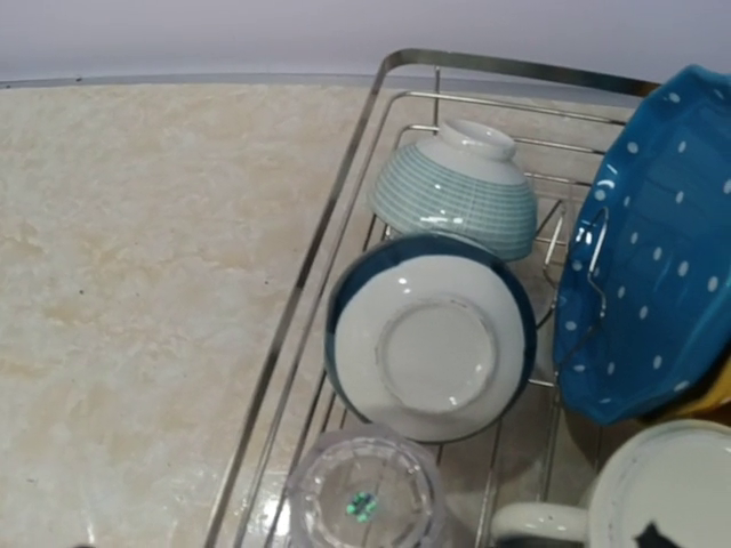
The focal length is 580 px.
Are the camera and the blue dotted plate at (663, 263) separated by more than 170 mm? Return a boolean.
true
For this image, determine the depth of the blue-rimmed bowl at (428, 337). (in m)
0.264 m
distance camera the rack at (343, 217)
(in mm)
444 mm
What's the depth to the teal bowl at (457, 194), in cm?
32.3 cm
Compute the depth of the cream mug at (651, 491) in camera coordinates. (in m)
0.221 m
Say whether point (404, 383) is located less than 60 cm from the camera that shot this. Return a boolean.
true
